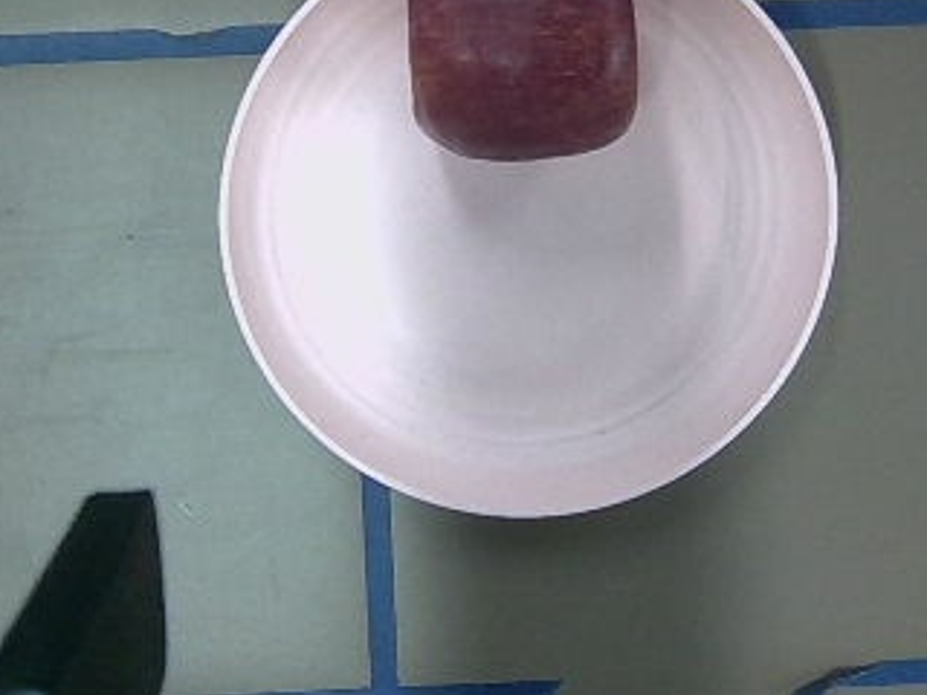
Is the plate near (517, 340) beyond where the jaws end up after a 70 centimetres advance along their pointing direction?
nope
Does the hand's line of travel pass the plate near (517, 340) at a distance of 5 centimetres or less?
nope
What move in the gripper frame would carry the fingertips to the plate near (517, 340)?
left: 0.1 centimetres, down: 7.1 centimetres and forward: 29.2 centimetres
